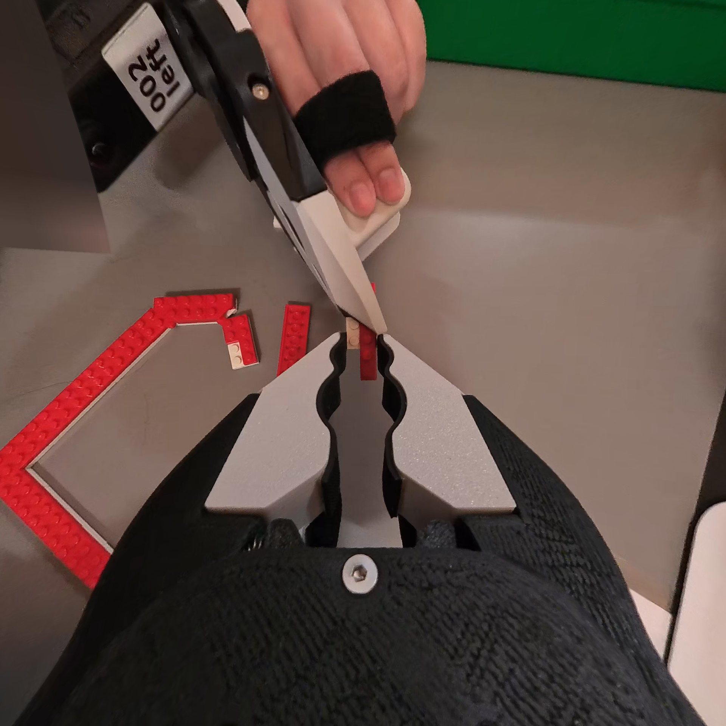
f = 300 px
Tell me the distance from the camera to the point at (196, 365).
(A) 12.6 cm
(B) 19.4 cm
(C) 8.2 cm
(B) 19.4 cm
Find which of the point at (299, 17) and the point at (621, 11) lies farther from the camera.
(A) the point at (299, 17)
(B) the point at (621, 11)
(B) the point at (621, 11)
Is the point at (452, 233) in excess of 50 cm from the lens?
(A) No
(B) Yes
(A) No
